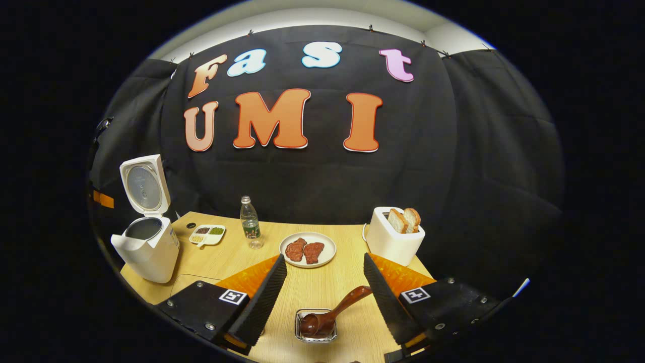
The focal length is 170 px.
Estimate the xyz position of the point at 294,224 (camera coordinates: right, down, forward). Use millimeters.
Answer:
(-139, 213, 731)

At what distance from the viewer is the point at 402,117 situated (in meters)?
0.615

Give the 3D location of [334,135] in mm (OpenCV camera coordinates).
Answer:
(46, -236, 650)

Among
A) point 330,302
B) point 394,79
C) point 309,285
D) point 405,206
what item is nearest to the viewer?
point 330,302

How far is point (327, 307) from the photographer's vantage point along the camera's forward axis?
0.294 meters

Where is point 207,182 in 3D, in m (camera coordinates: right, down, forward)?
(-0.639, -0.013, 0.721)

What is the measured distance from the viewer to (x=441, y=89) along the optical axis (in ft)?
1.812

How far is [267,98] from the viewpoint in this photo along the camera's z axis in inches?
23.32

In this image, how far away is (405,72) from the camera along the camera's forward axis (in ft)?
1.763

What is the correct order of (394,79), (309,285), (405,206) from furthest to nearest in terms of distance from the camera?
1. (405,206)
2. (394,79)
3. (309,285)

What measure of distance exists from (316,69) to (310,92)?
14.3 cm

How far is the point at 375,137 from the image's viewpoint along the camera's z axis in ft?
2.134

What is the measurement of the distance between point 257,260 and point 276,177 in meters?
0.413

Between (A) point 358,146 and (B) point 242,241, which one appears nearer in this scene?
(B) point 242,241

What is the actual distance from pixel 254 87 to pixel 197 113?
0.364m

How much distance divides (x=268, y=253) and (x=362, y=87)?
0.855 metres

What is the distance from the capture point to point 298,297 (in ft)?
1.066

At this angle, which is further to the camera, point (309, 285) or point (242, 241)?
point (242, 241)

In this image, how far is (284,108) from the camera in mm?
610

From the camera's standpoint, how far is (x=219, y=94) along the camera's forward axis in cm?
56.3

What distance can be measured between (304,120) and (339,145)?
7.73 inches

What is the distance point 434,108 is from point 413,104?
13.7 centimetres

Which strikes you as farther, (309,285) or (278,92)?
(278,92)
